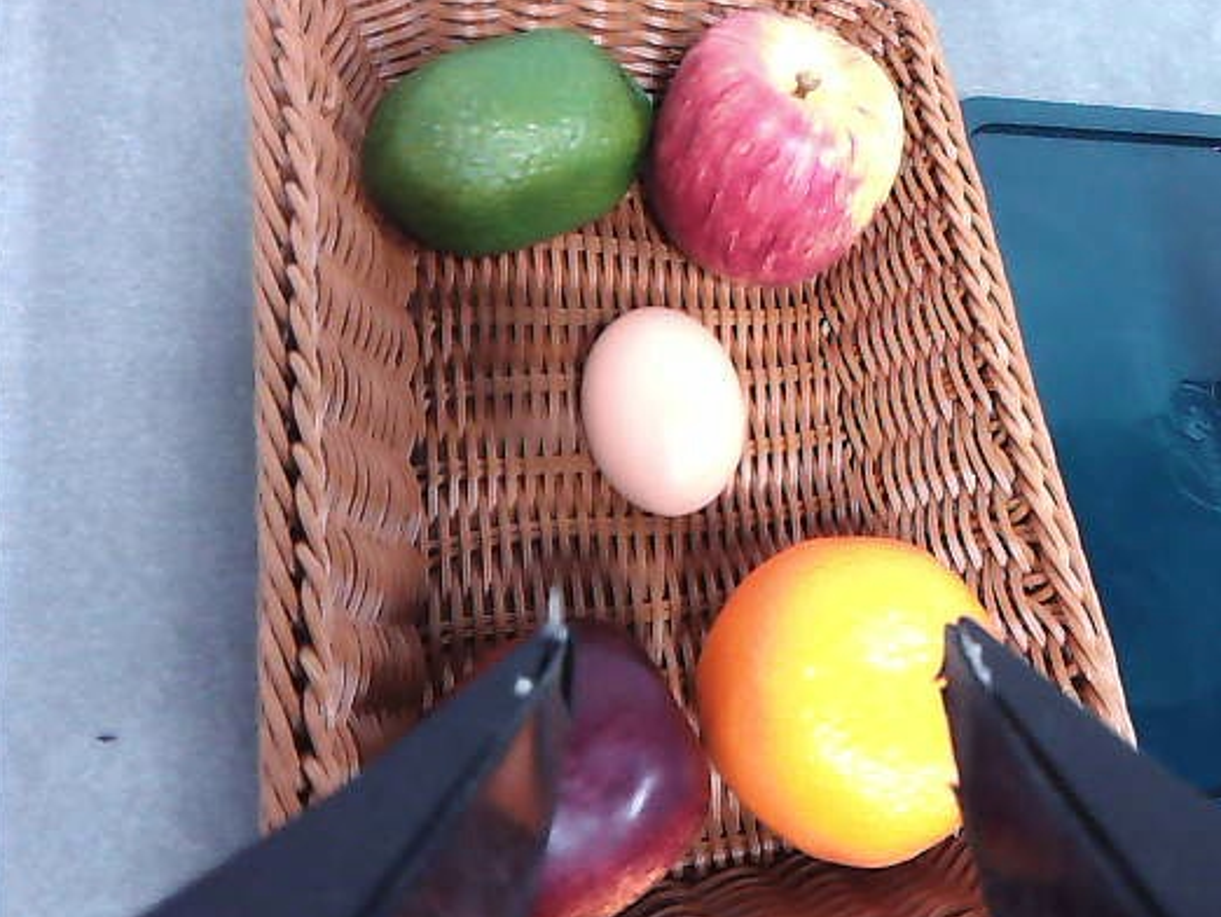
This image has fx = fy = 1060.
The egg width? (in centimeters) 4.4 centimeters.
How wide does the hand have to open to take the apple? (in centimeters) 6.9 centimeters.
Between the green fruit and the basket, which is at greater depth? The green fruit.
